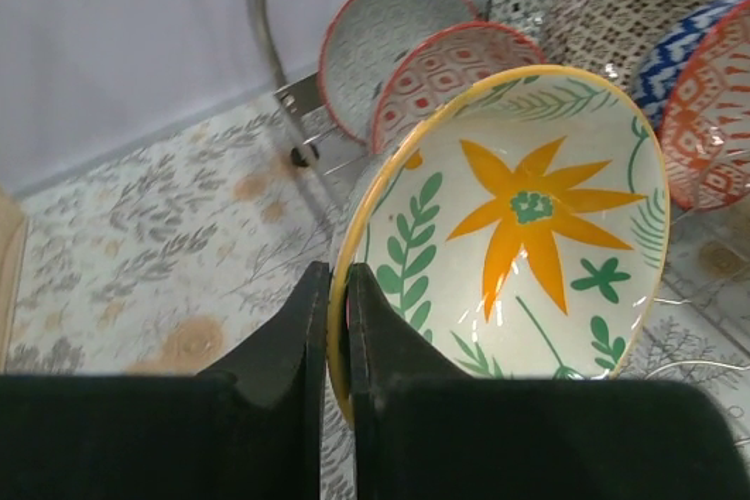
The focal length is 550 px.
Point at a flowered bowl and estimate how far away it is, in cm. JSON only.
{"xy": [469, 51], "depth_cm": 32.5}
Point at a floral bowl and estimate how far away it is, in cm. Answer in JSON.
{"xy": [733, 106], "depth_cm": 31.7}
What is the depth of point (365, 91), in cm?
35.7
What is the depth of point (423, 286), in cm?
18.5
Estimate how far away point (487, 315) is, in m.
0.193
